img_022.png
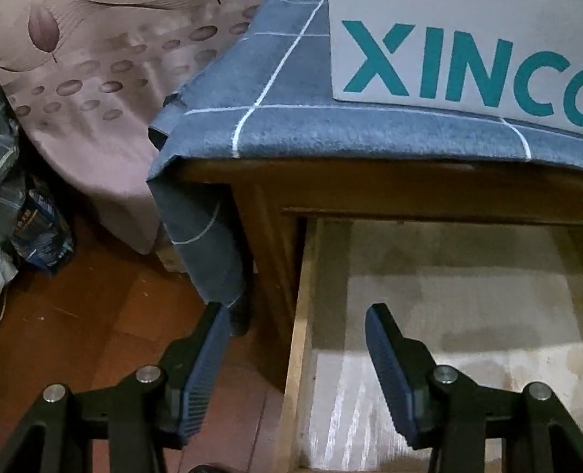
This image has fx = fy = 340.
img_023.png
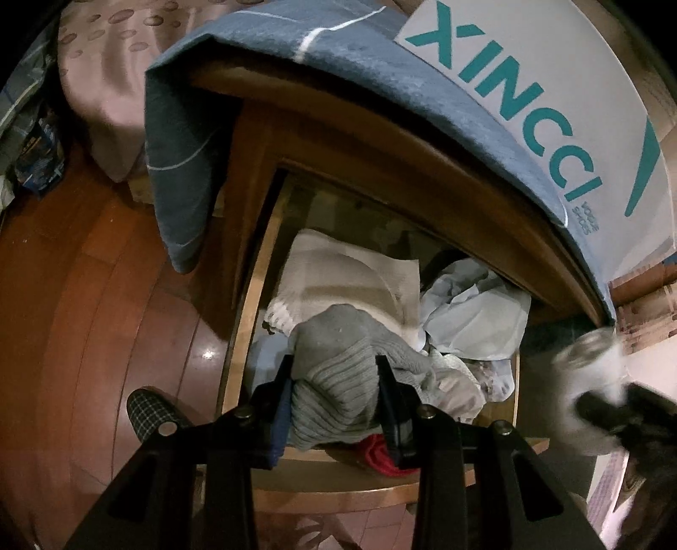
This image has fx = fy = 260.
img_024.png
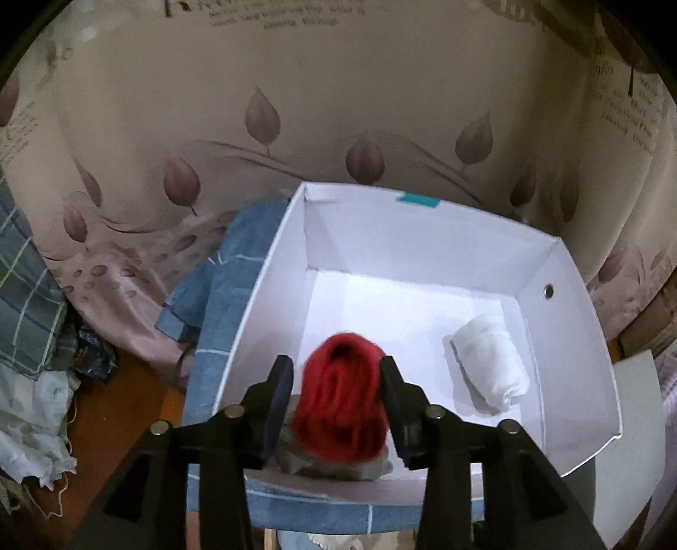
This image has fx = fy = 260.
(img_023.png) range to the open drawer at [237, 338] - 16.6 centimetres
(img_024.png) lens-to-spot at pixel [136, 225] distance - 31.7 centimetres
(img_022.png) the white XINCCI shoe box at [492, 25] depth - 10.5 centimetres
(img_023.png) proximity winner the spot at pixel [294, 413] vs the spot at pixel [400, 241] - The spot at pixel [294, 413]
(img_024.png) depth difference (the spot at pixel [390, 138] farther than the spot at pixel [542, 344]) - 7.8 centimetres
